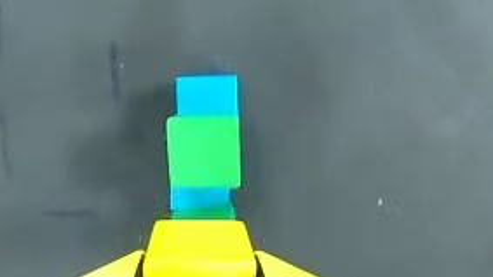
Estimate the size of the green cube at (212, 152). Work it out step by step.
True size ≈ 2.9 cm
Edge pixels: (168, 152), (239, 152)
Size in pixels = 239 - 168 = 71 px
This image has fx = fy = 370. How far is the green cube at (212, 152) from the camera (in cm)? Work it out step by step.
Distance = focal length × true size / size in pixels = 370 × 2.9 / 71 = 15.1 cm
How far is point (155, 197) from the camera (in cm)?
21.6
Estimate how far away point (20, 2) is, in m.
0.21
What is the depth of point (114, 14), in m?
0.21
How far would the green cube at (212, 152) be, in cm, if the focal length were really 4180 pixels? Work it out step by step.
Distance = focal length × true size / size in pixels = 4180 × 2.9 / 71 = 170.7 cm
